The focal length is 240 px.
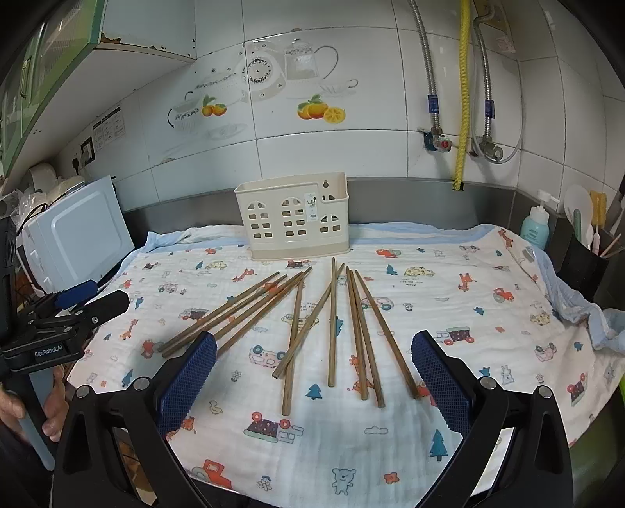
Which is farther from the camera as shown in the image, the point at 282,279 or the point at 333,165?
the point at 333,165

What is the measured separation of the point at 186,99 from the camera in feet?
1.373

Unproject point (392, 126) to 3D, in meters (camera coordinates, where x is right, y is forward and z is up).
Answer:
(0.171, 0.426, 0.295)

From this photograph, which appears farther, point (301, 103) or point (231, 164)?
point (231, 164)

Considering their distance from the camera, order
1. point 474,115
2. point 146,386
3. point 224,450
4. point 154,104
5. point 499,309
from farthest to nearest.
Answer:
point 154,104, point 474,115, point 499,309, point 224,450, point 146,386

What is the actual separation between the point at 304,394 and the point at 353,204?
1.327 ft

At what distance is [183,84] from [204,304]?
1.711 ft

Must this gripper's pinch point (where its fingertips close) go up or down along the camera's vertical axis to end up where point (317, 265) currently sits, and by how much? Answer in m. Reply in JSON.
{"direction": "up", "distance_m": 0.037}

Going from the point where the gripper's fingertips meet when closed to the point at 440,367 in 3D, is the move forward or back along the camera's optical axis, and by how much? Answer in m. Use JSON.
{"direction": "back", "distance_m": 0.050}

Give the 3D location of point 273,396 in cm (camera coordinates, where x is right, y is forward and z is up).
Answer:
(-4.0, 22.6, -13.8)

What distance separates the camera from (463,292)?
0.320 m

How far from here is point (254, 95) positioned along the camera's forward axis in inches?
16.39

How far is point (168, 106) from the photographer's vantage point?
42.5 cm

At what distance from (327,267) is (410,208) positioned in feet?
0.817

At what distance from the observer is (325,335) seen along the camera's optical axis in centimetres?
29.1

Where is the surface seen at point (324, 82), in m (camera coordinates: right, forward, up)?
(0.027, 0.390, 0.379)

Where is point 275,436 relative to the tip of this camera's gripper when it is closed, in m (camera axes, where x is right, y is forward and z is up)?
(-0.036, 0.057, -0.126)

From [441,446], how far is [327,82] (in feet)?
1.974

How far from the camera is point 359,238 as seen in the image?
0.492m

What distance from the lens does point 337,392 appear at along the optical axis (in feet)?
0.736

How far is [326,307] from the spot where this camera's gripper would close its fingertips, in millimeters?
207

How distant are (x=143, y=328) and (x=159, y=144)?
47.2 centimetres

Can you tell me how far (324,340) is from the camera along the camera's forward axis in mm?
286

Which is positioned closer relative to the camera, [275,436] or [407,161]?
[275,436]

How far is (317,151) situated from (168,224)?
0.450 meters

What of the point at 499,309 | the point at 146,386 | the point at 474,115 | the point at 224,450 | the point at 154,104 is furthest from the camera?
the point at 154,104

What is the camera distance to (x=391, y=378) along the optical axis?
0.229 metres
